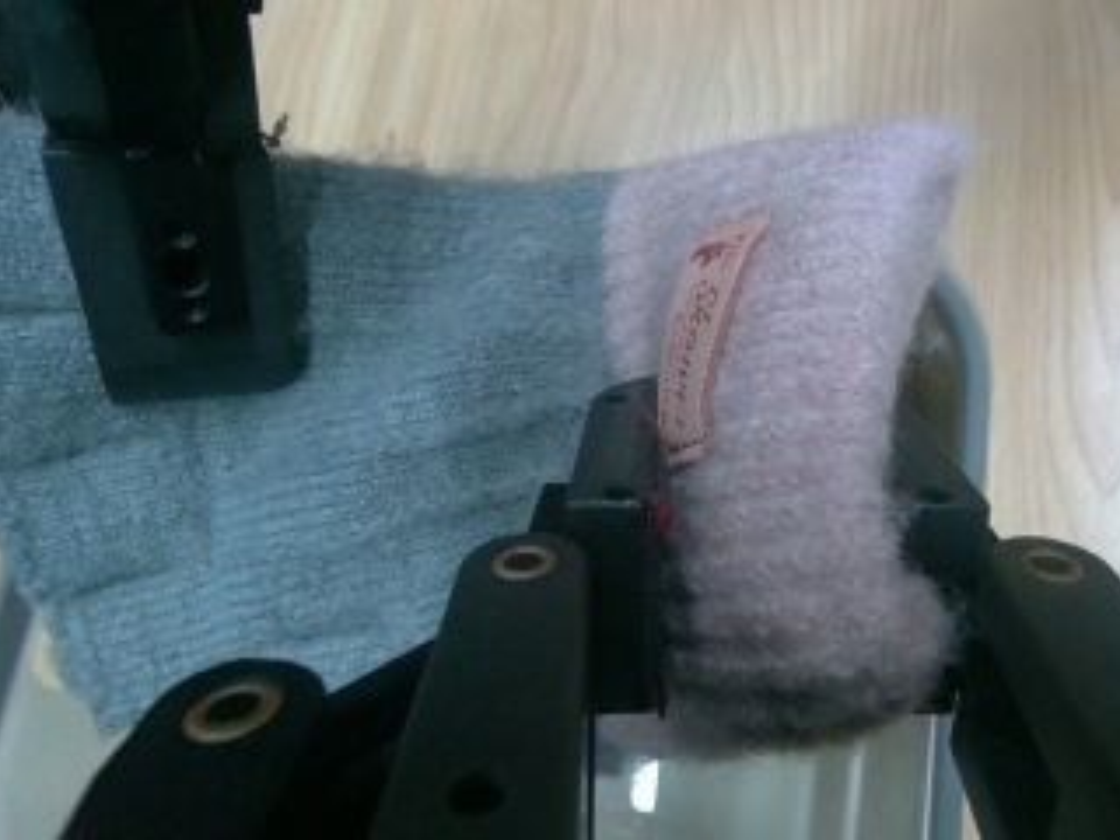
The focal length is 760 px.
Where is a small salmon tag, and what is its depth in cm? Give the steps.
Pixel: (712, 274)
Endpoints: (665, 463), (730, 227)
Apparent span = √((730 − 665)² + (463 − 227)²) = 245 px
Real span ≈ 3.2 cm
Depth = focal length × real span ÷ apparent span = 760 × 3.2 ÷ 245 = 9.9 cm
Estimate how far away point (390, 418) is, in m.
0.117
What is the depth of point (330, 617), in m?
0.118
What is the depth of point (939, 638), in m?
0.075
